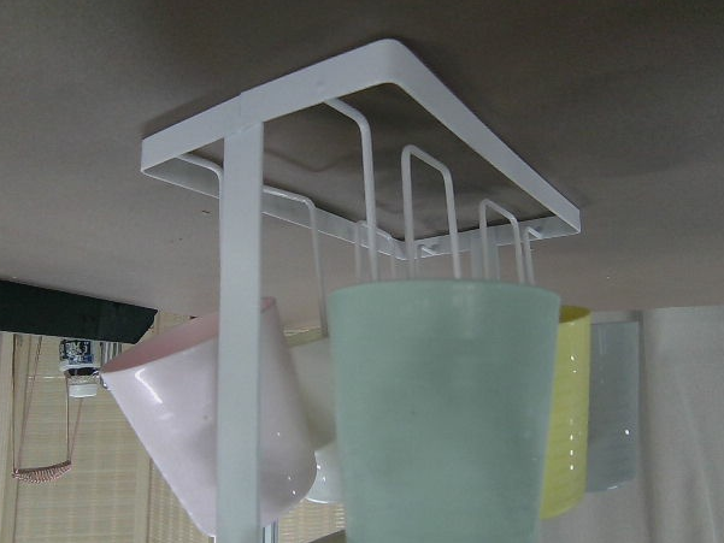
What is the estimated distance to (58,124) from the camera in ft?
0.751

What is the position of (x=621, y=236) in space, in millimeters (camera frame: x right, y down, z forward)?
(196, -26, 423)

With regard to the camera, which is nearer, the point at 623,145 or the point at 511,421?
the point at 511,421

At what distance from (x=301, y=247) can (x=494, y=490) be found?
31.0 cm

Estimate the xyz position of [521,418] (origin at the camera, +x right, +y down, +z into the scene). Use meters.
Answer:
(0.044, 0.041, 0.155)

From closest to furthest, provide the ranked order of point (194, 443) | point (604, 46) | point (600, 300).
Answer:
point (604, 46) < point (194, 443) < point (600, 300)

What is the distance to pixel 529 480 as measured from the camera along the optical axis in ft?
0.515

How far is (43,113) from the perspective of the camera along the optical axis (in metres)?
0.221

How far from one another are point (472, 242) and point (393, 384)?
0.825ft

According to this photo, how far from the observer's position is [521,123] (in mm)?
235

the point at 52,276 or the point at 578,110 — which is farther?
the point at 52,276

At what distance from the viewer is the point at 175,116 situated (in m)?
0.225

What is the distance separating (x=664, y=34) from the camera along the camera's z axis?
0.579 ft

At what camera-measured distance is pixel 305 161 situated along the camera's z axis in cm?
27.2

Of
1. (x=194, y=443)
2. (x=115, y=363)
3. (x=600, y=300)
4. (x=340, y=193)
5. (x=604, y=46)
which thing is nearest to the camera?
(x=604, y=46)

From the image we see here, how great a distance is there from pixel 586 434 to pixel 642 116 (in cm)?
13.5

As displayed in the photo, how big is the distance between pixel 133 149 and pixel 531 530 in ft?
0.726

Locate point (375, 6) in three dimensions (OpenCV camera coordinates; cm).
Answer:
(0.4, -7.6, 16.2)

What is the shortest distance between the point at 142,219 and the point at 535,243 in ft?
0.942

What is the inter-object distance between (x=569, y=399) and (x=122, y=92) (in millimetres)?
208

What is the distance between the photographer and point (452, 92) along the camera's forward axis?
20.9cm

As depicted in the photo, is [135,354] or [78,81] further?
[135,354]

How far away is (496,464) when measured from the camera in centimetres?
15.0
